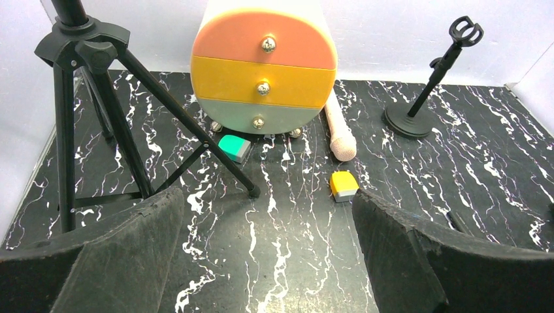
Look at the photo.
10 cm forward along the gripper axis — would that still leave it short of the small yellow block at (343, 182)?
Yes.

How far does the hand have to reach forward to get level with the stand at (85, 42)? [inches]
About 5 in.

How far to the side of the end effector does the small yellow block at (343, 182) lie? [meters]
Roughly 0.13 m right for the small yellow block at (343, 182).

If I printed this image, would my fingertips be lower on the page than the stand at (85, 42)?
Yes.

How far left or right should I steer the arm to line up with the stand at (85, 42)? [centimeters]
14 cm left, roughly.

